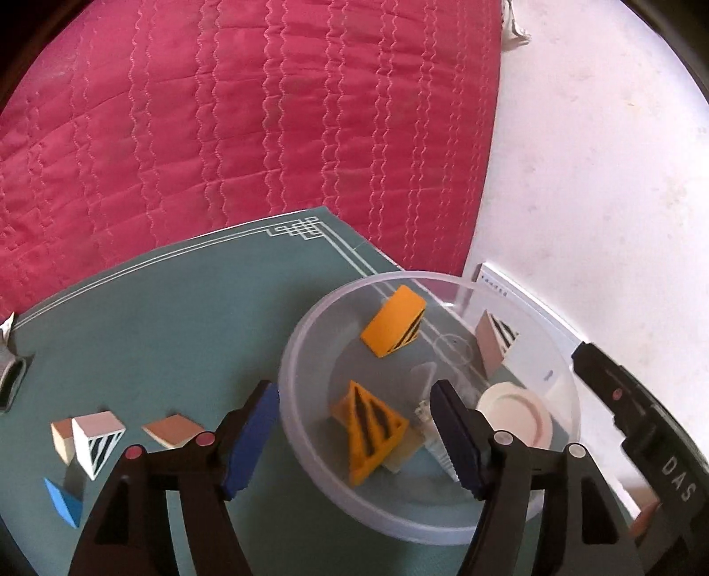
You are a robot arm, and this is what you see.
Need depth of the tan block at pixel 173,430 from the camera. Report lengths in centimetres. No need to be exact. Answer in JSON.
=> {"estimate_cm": 14}
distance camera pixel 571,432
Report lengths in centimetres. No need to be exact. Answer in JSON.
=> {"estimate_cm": 13}
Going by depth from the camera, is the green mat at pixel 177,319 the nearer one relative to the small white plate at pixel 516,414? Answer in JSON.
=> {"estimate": false}
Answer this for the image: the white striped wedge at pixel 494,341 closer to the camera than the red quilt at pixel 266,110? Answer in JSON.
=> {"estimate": true}
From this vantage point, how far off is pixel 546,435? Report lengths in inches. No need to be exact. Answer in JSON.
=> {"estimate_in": 6}
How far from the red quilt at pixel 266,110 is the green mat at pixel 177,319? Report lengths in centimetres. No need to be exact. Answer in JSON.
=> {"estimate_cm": 32}
